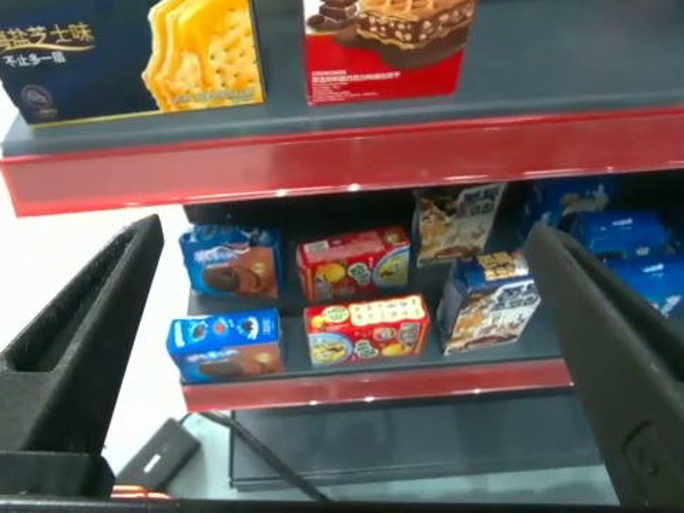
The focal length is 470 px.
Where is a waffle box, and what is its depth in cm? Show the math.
Pixel: (384, 47)
Endpoints: (305, 52), (463, 52)
Apparent span = 463 - 305 = 158 px
Physical span: about 9.4 cm
Depth = focal length * physical span / apparent span = 470 * 9.4 / 158 = 28.0 cm
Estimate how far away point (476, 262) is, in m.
0.524
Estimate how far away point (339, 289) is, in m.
0.657
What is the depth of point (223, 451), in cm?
100.6
